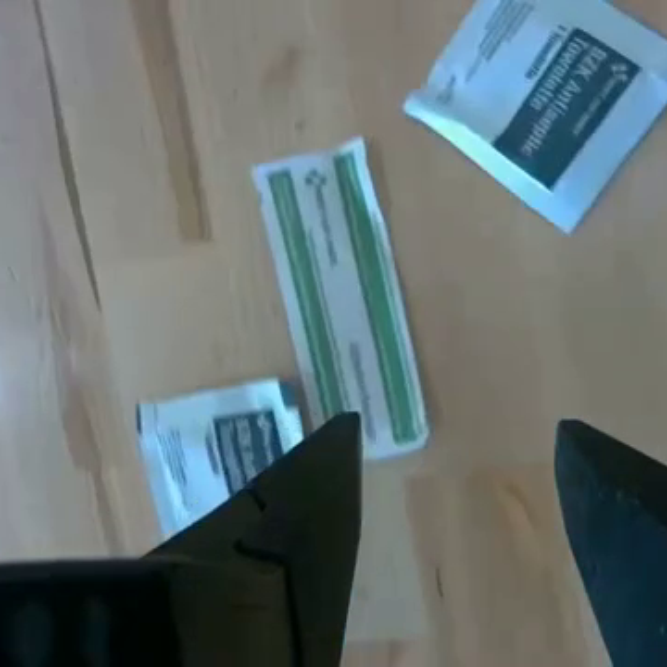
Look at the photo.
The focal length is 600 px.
In the camera image, the green strip at <365, 249> is absent from which side of the white packet at <556, 80>: right or left? right
If a horizontal line swept up the image from its bottom edge, which would it touch first, the white packet at <556, 80> or the green strip at <365, 249>? the green strip
In the camera image, which way should you move to go from the white packet at <556, 80> toward the green strip at <365, 249>, right or left? left
